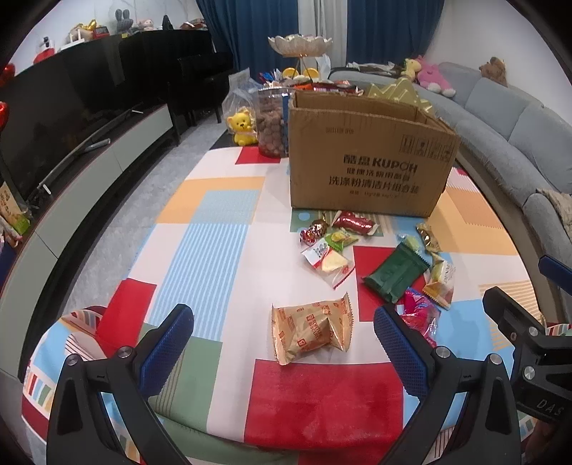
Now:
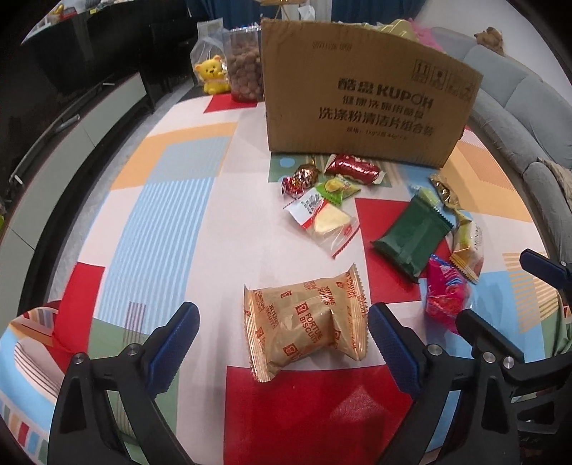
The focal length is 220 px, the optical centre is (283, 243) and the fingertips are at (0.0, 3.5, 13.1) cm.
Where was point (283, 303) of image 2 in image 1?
[298, 315]
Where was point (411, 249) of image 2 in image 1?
[391, 283]
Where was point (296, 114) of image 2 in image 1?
[312, 181]
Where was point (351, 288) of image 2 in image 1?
[344, 308]
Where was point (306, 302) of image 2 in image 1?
[313, 314]
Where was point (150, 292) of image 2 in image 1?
[198, 306]
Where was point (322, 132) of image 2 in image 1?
[331, 194]
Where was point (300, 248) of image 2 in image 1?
[311, 281]
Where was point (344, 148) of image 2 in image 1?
[347, 206]
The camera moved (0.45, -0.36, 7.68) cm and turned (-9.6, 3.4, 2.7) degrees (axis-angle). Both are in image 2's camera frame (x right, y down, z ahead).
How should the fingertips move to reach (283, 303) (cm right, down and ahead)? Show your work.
Match in image 1: (298, 315)
Lens distortion: too large to triangulate
Depth by eye ≈ 12.7 cm
Right of the camera = (x − centre x) × depth / focal length = (283 − 283) × 12.7 / 220 = 0.0 cm
Down from the camera = (y − centre y) × depth / focal length = (303 − 243) × 12.7 / 220 = 3.5 cm
From the fingertips = (right, down, depth) − fingertips = (0.0, 3.5, 12.7) − (0.0, 3.5, 13.1) = (0.0, 0.0, -0.4) cm
Would closing now pinch that exact spot? yes
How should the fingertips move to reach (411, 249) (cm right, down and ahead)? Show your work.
Match in image 1: (391, 283)
Lens distortion: significant, but it mostly cancels in the depth
Without the rotation = (391, 283) rotated by (9.6, -3.4, -2.7) degrees = (375, 241)
Parallax in x = 375 − 411 = -36 px
Pixels from centre = 375 − 283 = 92 px
Depth = (focal length × move right − pixels from centre × move ahead) / parallax = (220 × 0.45 − 92 × 7.68) / (-36) = (99 − 706.56) / (-36) = -607.56 / (-36) = 16.9 cm
Right of the camera ≈ 11.2 cm
Down from the camera ≈ 0.5 cm
From the fingertips = (right, down, depth) − fingertips = (11.2, 0.5, 16.9) − (0.0, 3.5, 13.1) = (11.2, -3.0, 3.8) cm
Would closing now pinch that exact spot? no
